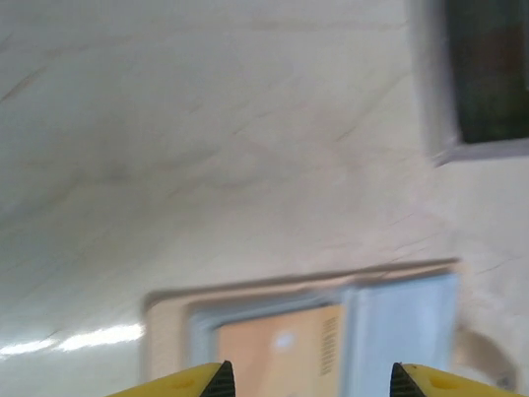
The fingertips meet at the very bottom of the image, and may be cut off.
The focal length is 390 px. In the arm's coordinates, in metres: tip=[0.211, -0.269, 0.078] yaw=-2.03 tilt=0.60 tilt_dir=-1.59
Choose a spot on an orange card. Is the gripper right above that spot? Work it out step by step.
Orange card: at (281, 384)
Spot straight below the gripper: (224, 303)
Error right in the picture ≈ 0.017 m
Error up in the picture ≈ -0.034 m
Picture right, in the arm's axes = (cos(yaw), sin(yaw)) = (cos(-2.03), sin(-2.03)) = (-0.443, -0.896)
Picture up, in the arm's axes = (-sin(yaw), cos(yaw)) = (0.896, -0.443)
Move = error right · picture right + error up · picture up = 0.017 · (-0.443, -0.896) + (-0.034) · (0.896, -0.443) = (-0.038, 0.000) m
Goal = tip + move = (0.211, -0.269) + (-0.038, 0.000) = (0.173, -0.269) m
Length of the move = √((-0.038)² + 0.000²) = 0.038 m
Lined up (within 0.02 m)? 0.038 ≥ 0.02, so no
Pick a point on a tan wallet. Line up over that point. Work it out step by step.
Tan wallet: at (167, 335)
Spot straight below the gripper: (224, 303)
Error right in the picture ≈ -0.021 m
Error up in the picture ≈ -0.008 m
Picture right, in the arm's axes = (cos(yaw), sin(yaw)) = (cos(-2.03), sin(-2.03)) = (-0.443, -0.896)
Picture up, in the arm's axes = (-sin(yaw), cos(yaw)) = (0.896, -0.443)
Move = error right · picture right + error up · picture up = -0.021 · (-0.443, -0.896) + (-0.008) · (0.896, -0.443) = (0.002, 0.022) m
Goal = tip + move = (0.211, -0.269) + (0.002, 0.022) = (0.213, -0.247) m
Length of the move = √(0.002² + 0.022²) = 0.022 m
Lined up to begin with (within 0.02 m)? 0.022 ≥ 0.02, so no
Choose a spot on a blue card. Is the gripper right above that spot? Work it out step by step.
Blue card: at (398, 355)
Spot straight below the gripper: (224, 303)
Error right in the picture ≈ 0.082 m
Error up in the picture ≈ -0.041 m
Picture right, in the arm's axes = (cos(yaw), sin(yaw)) = (cos(-2.03), sin(-2.03)) = (-0.443, -0.896)
Picture up, in the arm's axes = (-sin(yaw), cos(yaw)) = (0.896, -0.443)
Move = error right · picture right + error up · picture up = 0.082 · (-0.443, -0.896) + (-0.041) · (0.896, -0.443) = (-0.073, -0.055) m
Goal = tip + move = (0.211, -0.269) + (-0.073, -0.055) = (0.138, -0.324) m
Length of the move = √((-0.073)² + (-0.055)²) = 0.091 m
Lined up (within 0.02 m)? 0.091 ≥ 0.02, so no
